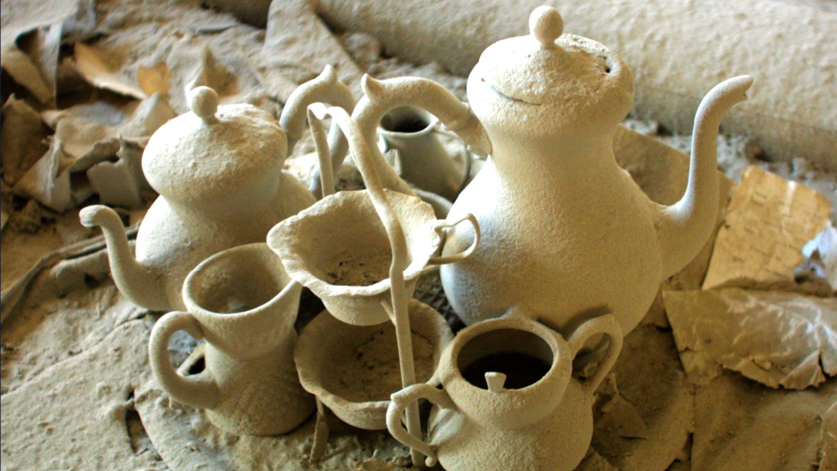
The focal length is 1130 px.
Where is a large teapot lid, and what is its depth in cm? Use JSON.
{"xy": [550, 80], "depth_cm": 74.4}
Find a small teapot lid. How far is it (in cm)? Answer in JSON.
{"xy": [212, 150], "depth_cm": 82.8}
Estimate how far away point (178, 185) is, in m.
0.824
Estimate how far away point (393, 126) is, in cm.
102.3
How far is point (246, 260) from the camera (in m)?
0.836
